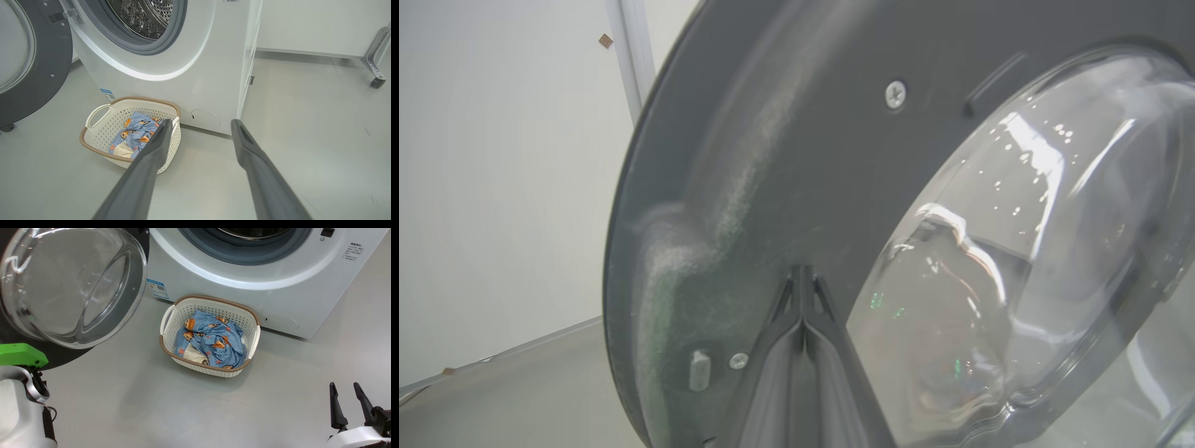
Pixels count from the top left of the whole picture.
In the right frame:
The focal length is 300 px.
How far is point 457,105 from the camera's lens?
0.409m

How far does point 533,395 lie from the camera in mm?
565
